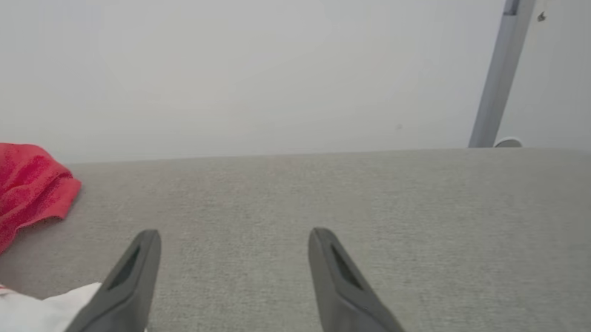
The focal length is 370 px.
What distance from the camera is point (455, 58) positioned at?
1.776 ft

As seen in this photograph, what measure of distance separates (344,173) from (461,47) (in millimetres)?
287

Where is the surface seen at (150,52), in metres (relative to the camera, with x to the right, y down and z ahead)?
(-0.204, -0.161, 0.508)

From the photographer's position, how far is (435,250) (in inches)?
10.38

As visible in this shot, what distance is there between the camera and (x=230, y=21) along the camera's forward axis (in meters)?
0.500

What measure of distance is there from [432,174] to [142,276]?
0.325 metres

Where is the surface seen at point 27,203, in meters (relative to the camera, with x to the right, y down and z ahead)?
(-0.225, 0.030, 0.275)

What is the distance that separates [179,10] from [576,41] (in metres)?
0.560

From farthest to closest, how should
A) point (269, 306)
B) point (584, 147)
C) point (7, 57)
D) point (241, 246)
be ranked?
1. point (584, 147)
2. point (7, 57)
3. point (241, 246)
4. point (269, 306)

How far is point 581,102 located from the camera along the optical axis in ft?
2.120

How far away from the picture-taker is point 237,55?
0.520 m

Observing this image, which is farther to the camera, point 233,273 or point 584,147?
point 584,147

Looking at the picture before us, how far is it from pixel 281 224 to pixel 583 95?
587 millimetres

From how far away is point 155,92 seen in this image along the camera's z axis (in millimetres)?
534

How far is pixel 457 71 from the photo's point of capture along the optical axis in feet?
1.801

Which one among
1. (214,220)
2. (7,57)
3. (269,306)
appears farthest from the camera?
(7,57)

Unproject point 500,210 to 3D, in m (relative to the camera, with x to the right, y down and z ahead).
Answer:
(0.156, 0.035, 0.310)

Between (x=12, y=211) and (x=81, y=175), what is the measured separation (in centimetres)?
11.6

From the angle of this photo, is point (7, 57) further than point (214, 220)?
Yes

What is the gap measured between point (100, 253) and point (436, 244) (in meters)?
0.244

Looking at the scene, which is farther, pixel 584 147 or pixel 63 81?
pixel 584 147

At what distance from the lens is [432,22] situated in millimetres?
519

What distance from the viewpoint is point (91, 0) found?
471mm
